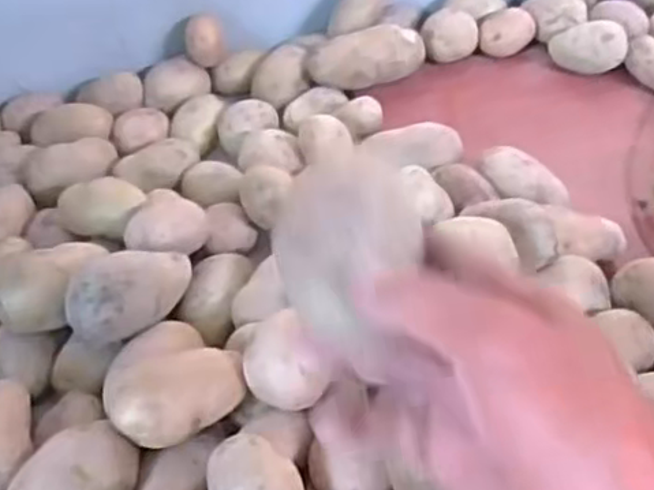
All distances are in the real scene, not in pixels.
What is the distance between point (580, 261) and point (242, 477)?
0.277 metres

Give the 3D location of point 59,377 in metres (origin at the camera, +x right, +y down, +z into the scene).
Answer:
(-0.182, 0.090, 0.582)

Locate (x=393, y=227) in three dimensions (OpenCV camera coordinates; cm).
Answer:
(2.6, -0.7, 34.6)

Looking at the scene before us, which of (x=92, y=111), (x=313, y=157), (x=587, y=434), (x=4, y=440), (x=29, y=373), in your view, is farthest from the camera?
(x=92, y=111)

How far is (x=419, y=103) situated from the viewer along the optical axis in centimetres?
79.7

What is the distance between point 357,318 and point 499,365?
0.068 meters

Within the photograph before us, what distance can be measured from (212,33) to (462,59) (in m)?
0.245

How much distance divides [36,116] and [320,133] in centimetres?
28.5

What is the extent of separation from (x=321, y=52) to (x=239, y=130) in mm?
114

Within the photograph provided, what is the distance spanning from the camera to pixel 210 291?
0.616 meters

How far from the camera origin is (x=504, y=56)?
847 millimetres

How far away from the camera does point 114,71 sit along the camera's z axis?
841mm

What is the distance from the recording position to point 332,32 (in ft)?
2.770

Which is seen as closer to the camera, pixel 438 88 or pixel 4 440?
pixel 4 440

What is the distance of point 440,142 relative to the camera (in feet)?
2.344

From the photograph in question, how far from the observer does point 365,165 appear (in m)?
0.369

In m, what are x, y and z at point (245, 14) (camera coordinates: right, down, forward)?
(-0.080, -0.226, 0.831)

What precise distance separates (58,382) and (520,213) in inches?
13.16

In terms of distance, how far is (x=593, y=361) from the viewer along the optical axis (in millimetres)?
270

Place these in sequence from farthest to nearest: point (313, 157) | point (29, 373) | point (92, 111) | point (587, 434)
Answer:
point (92, 111) → point (313, 157) → point (29, 373) → point (587, 434)

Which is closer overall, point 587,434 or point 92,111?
point 587,434

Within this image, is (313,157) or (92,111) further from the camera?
(92,111)

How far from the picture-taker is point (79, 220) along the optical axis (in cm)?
64.9
